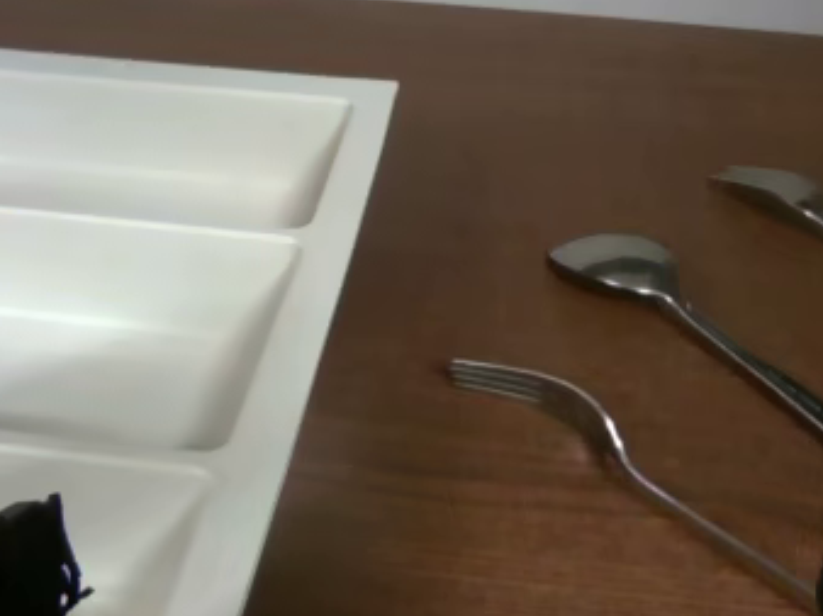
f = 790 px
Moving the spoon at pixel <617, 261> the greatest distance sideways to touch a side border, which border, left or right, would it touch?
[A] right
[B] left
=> [B]
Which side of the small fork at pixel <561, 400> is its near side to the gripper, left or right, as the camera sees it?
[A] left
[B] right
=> [A]
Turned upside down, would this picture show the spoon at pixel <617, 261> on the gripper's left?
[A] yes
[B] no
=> [A]
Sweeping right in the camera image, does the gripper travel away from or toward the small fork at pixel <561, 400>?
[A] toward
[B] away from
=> [A]
